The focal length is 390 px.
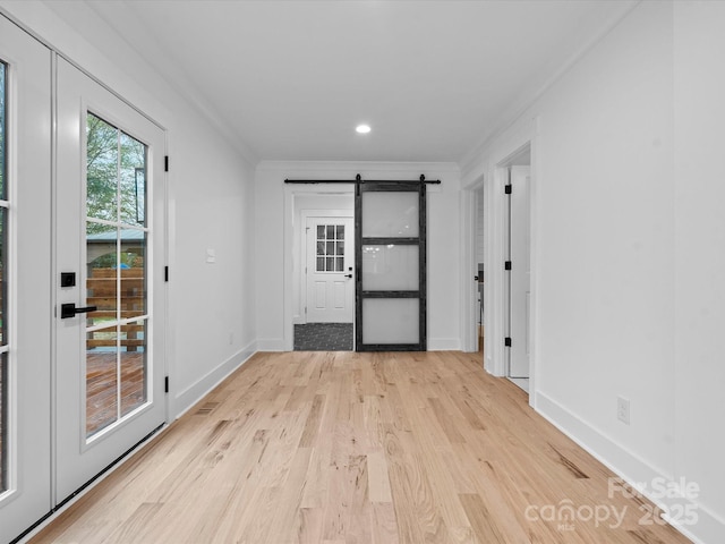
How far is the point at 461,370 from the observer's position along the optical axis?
4.10 m

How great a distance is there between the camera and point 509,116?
3.33 metres

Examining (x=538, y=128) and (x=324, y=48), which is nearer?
(x=324, y=48)

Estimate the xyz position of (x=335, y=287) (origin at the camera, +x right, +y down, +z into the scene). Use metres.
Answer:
(-0.53, 0.30, 7.79)

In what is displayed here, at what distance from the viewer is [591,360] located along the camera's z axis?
2.25 metres

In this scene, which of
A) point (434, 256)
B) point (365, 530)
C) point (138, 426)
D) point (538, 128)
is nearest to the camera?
point (365, 530)

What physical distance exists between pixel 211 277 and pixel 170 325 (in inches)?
33.3

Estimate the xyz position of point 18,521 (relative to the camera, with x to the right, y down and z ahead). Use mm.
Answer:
(-1305, 948, 1482)

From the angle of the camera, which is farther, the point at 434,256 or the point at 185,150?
the point at 434,256

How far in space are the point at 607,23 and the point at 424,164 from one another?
3014 millimetres

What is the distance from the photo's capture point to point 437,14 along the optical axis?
2.08 metres

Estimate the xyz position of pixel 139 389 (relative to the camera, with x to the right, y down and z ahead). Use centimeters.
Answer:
(-134, 70, 235)

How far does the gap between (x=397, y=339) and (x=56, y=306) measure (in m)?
3.88

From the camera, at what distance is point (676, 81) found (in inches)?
62.4

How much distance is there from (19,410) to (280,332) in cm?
356

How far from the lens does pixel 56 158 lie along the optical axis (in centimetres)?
167

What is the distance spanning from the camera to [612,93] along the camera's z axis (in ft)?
6.83

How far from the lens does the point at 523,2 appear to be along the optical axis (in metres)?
2.00

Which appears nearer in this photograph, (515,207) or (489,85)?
(489,85)

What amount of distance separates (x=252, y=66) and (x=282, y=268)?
275 centimetres

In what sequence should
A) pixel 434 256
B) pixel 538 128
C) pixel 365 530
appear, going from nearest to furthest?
pixel 365 530
pixel 538 128
pixel 434 256

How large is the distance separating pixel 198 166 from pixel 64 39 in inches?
58.7

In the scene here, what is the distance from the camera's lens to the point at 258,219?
16.4 feet
